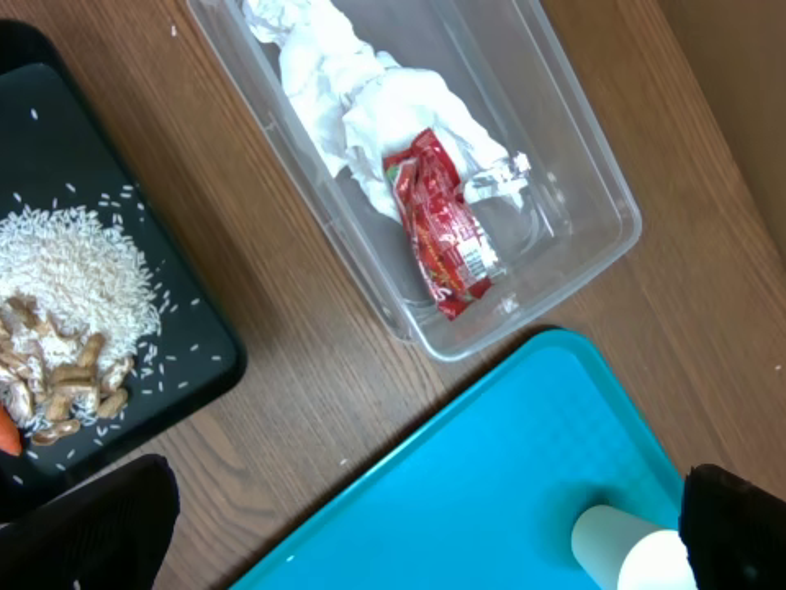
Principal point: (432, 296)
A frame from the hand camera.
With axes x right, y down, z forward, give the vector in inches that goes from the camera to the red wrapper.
0.7, -1.2, 15.6
